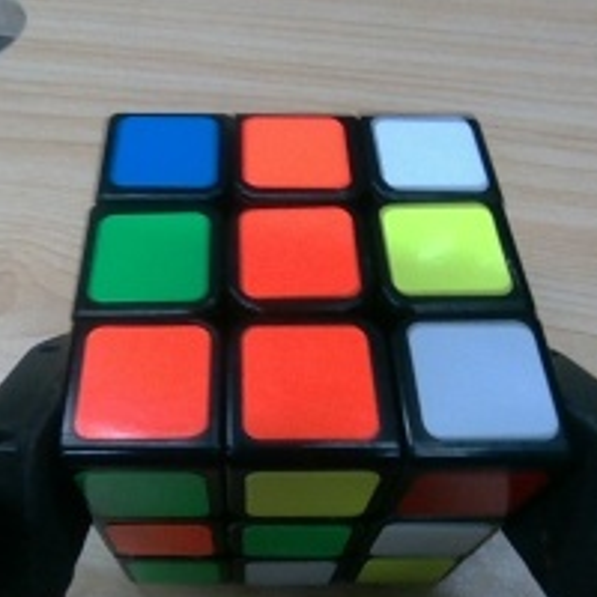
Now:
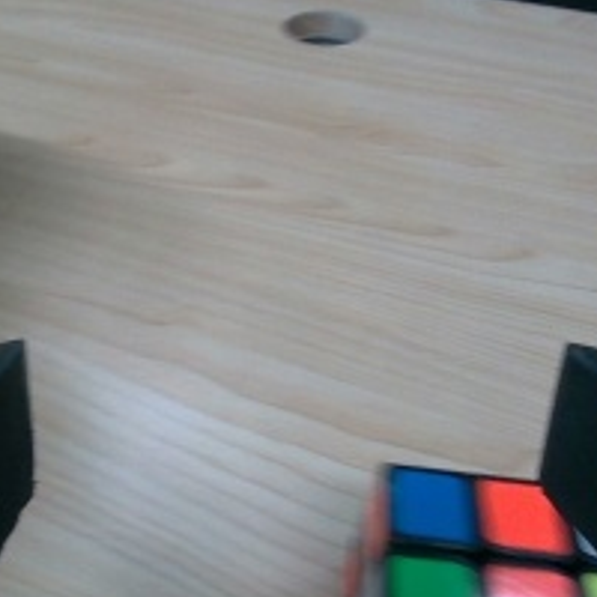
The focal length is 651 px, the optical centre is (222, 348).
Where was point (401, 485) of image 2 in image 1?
moved
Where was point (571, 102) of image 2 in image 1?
hidden
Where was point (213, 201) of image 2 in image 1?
out of view
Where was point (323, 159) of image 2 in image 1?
out of view
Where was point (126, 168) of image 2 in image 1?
out of view
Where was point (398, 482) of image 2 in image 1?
moved
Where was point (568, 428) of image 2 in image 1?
on the gripper
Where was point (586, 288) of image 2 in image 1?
out of view
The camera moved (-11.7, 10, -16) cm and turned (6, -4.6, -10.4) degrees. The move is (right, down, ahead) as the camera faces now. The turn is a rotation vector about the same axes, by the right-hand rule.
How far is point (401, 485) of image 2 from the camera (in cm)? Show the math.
Match in image 1: it moved, so can't triangulate
Depth ≈ 13.6 cm
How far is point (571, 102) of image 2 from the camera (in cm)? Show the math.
Match in image 1: hidden, so can't triangulate
Depth ≈ 33.9 cm
